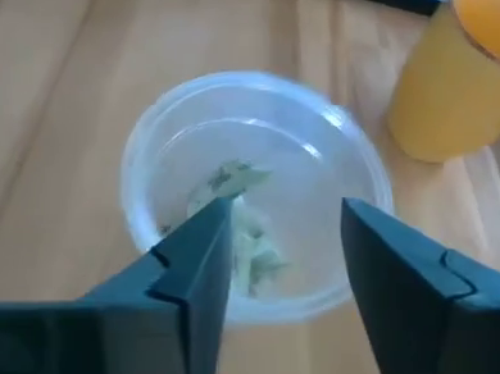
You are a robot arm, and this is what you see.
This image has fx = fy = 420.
Operator: Must the jaws be moved left so they line up with the orange plastic cup at [494, 63]? Answer yes or no.
Robot: no
Operator: What is the projected distance from the fingertips to the orange plastic cup at [494, 63] along the approach direction?
Robot: roughly 12.5 centimetres
Operator: How much do I need to move up or down, in my own frame, to center the gripper on the orange plastic cup at [494, 63]?
Robot: up: 2.1 centimetres
